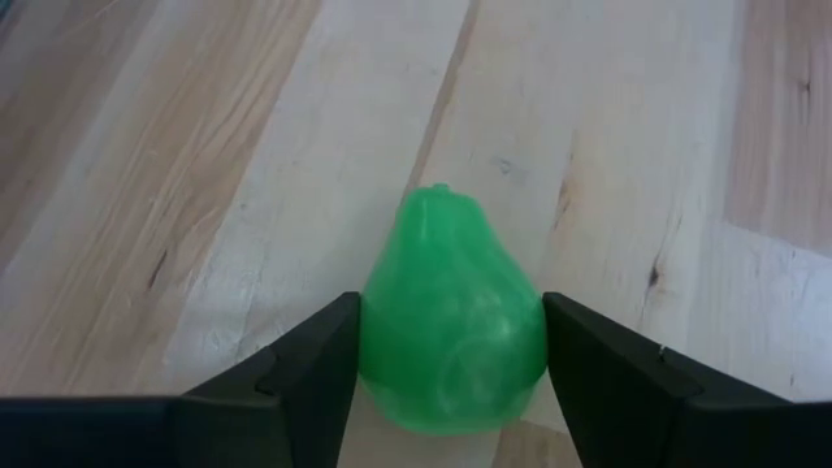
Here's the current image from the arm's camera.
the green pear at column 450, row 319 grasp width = 41 millimeters
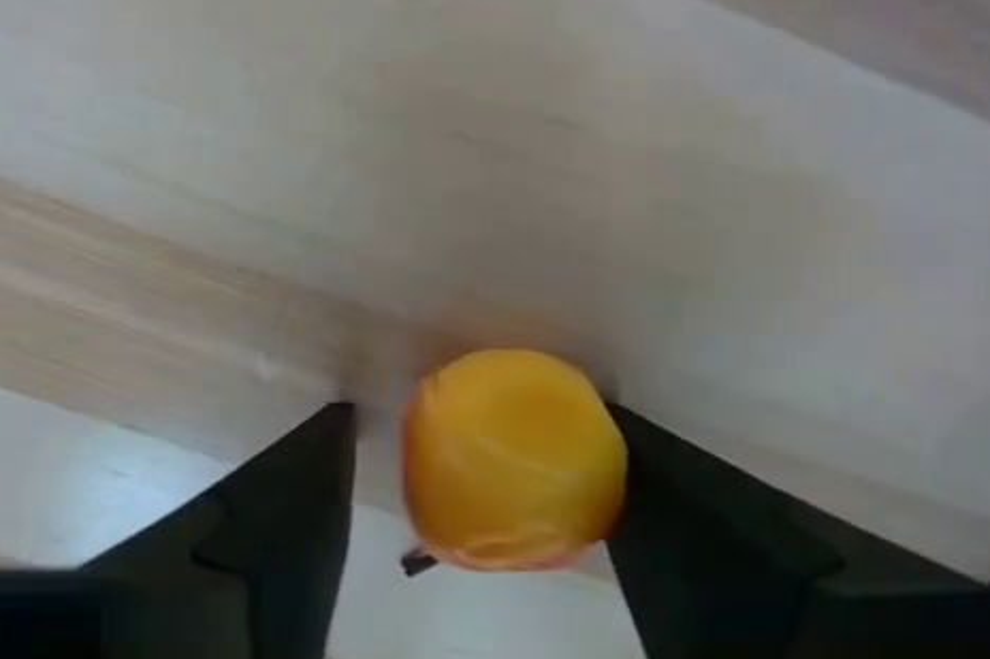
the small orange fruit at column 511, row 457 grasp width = 30 millimeters
